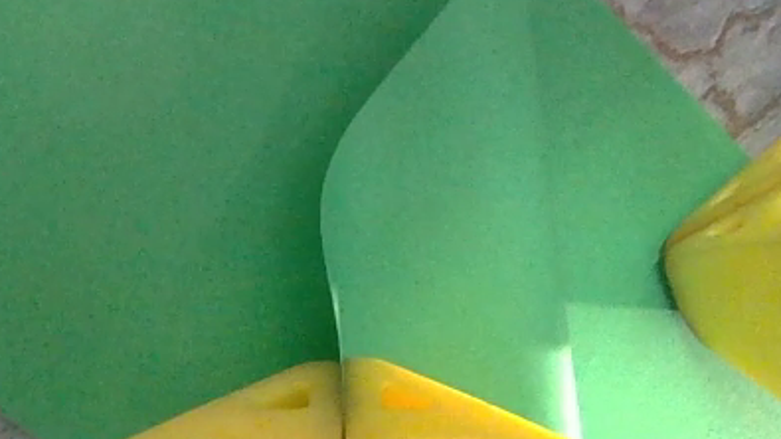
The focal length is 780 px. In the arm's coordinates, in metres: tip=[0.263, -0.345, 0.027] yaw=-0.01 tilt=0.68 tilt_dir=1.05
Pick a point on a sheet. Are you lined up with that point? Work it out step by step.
Sheet: at (44, 34)
Spot straight below the gripper: (312, 389)
Gap right in the image ≈ -0.035 m
Gap up in the image ≈ 0.045 m
Image right, in the arm's axes = (cos(yaw), sin(yaw)) = (cos(-0.01), sin(-0.01)) = (1.000, -0.010)
Image up, in the arm's axes = (-sin(yaw), cos(yaw)) = (0.010, 1.000)
Move = gap right × image right + gap up × image up = -0.035 × (1.000, -0.010) + 0.045 × (0.010, 1.000) = (-0.035, 0.045) m
Target = tip + move = (0.263, -0.345) + (-0.035, 0.045) = (0.228, -0.300) m
Length of the move = √((-0.035)² + 0.045²) = 0.057 m
Lined up (within 0.02 m)? 0.057 ≥ 0.02, so no
